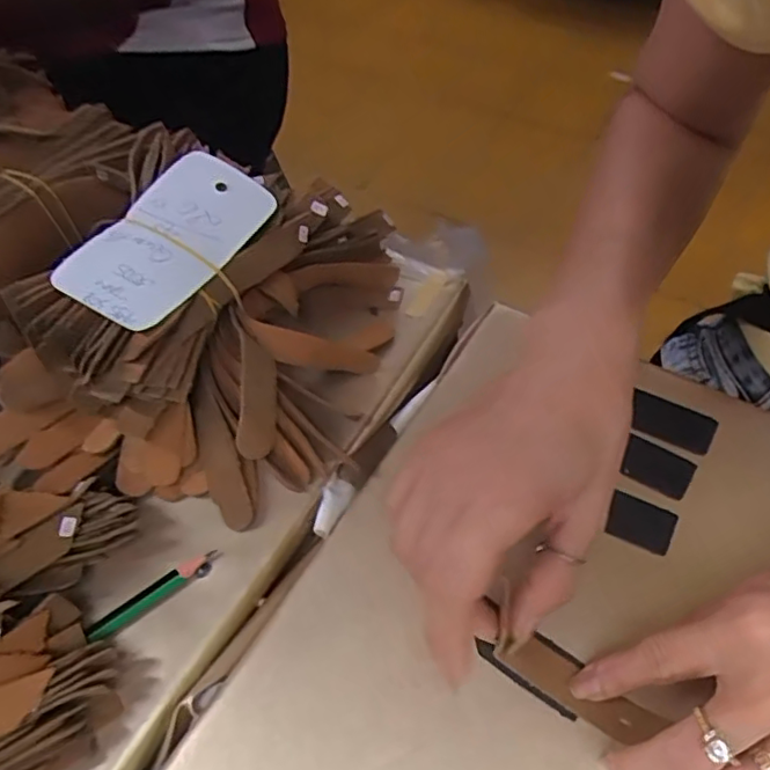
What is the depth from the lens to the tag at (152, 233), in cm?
31.9
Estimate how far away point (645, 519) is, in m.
0.31
